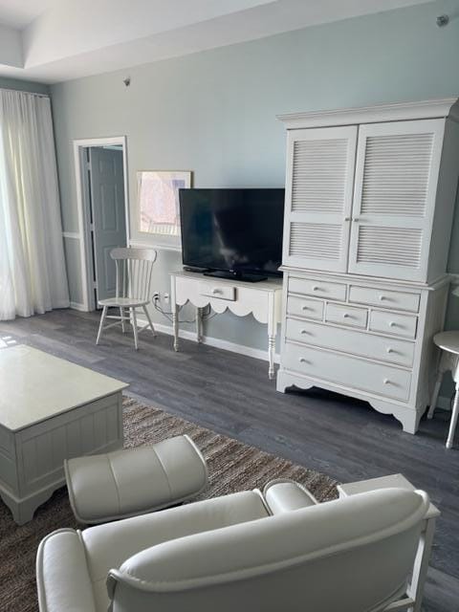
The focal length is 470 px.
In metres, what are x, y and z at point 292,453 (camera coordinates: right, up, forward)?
(0.37, -0.88, 2.79)

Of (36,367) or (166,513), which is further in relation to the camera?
(36,367)

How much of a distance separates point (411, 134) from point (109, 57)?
10.2 feet

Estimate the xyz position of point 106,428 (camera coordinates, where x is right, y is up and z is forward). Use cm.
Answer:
(-65, -65, 247)

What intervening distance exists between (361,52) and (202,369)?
2755 millimetres

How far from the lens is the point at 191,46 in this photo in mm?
4043

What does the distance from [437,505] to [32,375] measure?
7.46ft

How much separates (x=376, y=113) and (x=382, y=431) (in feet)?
6.57

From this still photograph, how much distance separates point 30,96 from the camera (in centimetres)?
546

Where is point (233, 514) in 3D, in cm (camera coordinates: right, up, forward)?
(1, -71, 159)

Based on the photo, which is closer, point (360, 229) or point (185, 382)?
point (360, 229)

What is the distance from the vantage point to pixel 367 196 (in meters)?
2.94

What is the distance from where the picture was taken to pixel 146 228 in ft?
16.5

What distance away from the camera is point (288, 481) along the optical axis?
1.71 m

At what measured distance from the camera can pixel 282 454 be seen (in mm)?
2777

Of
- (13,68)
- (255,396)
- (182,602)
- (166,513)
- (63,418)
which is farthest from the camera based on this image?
(13,68)

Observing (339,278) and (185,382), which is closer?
(339,278)

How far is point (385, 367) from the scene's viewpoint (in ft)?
10.1

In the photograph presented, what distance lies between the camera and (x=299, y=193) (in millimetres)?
3207

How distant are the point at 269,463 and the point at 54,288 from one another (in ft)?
14.3

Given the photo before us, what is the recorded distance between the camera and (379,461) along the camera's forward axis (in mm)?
2721

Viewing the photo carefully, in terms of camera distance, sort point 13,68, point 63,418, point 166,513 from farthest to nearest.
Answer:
point 13,68 > point 63,418 > point 166,513

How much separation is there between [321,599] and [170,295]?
423cm
